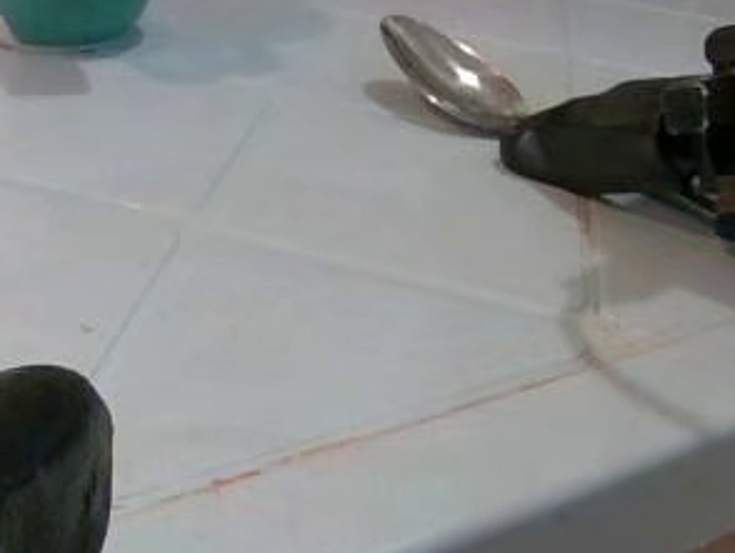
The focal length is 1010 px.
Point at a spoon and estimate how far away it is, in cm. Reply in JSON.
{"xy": [451, 68], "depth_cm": 36.1}
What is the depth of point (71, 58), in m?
0.38
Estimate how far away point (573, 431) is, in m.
0.23
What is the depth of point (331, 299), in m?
0.26
